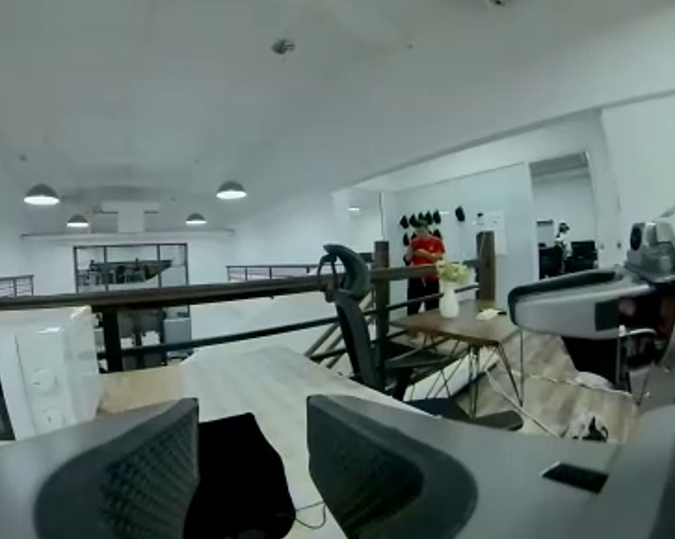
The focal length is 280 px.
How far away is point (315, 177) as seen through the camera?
4.445 metres

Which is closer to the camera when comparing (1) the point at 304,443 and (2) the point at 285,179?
(1) the point at 304,443

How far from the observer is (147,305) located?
0.857m

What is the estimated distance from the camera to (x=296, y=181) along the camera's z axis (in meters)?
4.771

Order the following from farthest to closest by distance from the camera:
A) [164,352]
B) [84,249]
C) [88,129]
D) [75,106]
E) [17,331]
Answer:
[84,249] > [88,129] > [75,106] > [164,352] > [17,331]

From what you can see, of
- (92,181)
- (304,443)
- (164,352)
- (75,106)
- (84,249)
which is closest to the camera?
(304,443)

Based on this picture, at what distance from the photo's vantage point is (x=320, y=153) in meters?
4.198

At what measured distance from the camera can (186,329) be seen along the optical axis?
21.872ft

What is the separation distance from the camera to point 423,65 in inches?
113.05

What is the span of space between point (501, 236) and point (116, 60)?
18.850 feet

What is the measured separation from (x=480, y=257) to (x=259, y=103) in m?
3.424

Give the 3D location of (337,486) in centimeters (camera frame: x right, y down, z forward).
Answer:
(0.4, 7.1, 8.2)

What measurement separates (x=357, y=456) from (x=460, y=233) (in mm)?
5286

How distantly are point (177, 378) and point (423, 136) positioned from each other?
131.22 inches

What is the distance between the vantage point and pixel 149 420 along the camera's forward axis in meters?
0.065

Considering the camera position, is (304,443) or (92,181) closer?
(304,443)

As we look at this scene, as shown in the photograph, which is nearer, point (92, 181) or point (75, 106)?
point (75, 106)

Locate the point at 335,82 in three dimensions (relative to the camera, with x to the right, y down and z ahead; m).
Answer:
(0.094, -2.557, 3.505)

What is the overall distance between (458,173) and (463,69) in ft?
7.430

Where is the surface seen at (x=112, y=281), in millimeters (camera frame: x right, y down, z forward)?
(-5555, 343, 5545)

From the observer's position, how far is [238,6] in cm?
195.7

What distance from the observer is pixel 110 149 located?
3.401m

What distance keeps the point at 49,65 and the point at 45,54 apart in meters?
0.180
